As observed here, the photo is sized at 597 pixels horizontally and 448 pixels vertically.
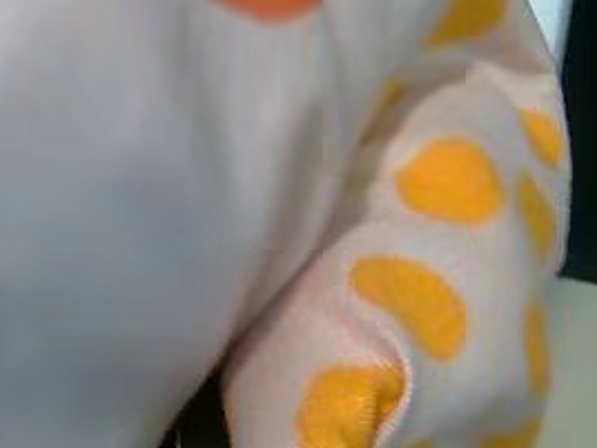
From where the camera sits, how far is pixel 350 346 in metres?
0.08

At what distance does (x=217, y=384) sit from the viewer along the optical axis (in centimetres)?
8.0

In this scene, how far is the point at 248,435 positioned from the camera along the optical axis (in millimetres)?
73

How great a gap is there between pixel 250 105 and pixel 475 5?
0.06 metres

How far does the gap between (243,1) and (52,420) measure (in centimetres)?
3.9

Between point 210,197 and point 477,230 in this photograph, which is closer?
point 210,197

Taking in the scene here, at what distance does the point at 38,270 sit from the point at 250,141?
23mm

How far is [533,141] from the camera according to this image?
5.18 inches

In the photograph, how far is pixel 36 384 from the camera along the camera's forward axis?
64 mm

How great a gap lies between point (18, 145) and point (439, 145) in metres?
0.06

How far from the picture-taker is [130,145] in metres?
0.07

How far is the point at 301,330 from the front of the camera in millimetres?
81

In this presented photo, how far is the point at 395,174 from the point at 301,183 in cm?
2.6

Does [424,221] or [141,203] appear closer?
[141,203]

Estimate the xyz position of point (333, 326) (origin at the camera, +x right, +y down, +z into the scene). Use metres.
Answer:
(0.003, 0.009, 0.081)

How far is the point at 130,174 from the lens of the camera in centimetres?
6.7

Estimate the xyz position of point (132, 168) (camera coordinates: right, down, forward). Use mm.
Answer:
(-12, -4, 67)

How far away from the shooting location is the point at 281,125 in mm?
80

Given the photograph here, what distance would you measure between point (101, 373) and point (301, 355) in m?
0.02

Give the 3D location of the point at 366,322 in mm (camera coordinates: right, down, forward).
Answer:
(6, 9, 81)
